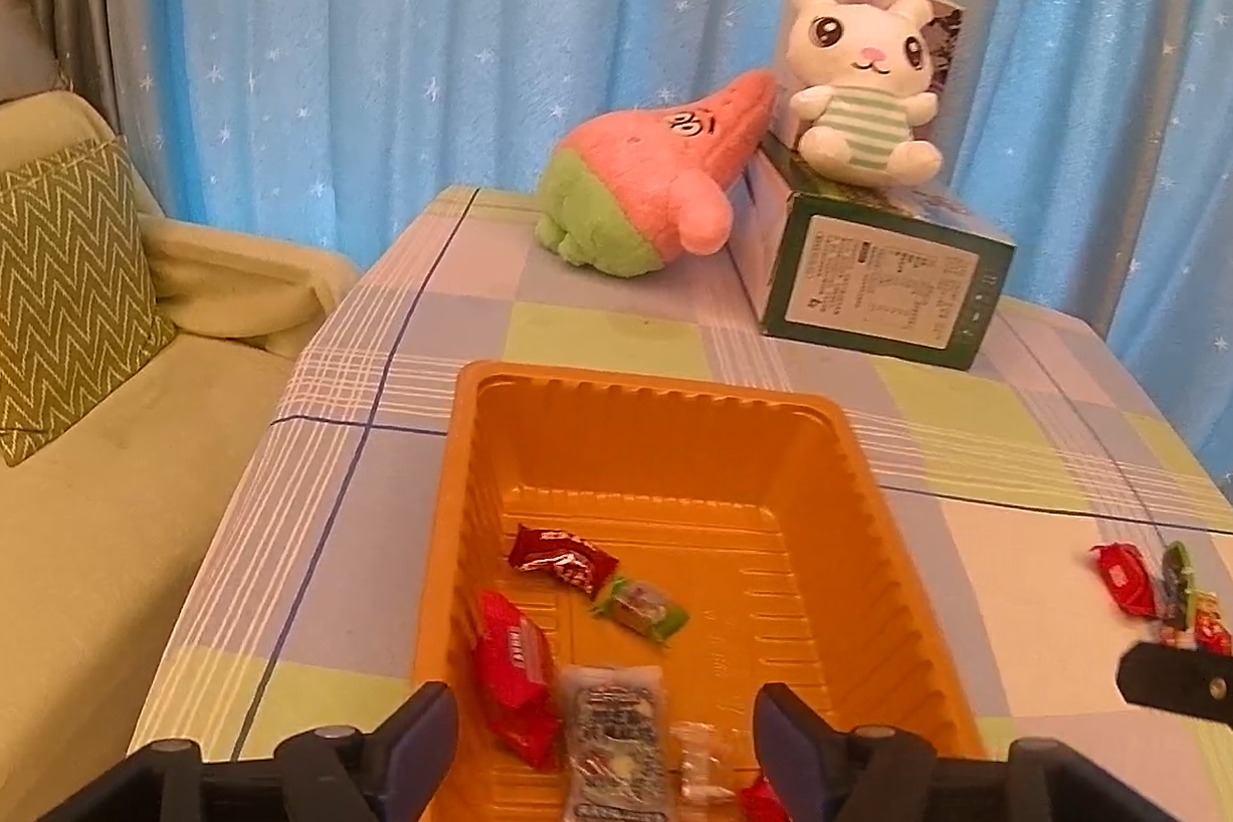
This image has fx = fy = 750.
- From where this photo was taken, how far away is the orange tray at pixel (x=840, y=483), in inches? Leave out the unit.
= 15.1
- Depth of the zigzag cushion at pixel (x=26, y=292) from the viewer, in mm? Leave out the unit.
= 765
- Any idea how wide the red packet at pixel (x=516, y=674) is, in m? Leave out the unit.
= 0.029
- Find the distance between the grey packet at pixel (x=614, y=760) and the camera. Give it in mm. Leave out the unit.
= 281
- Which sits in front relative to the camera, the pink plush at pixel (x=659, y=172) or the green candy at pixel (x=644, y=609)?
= green candy
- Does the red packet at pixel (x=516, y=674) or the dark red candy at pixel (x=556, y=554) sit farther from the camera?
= dark red candy
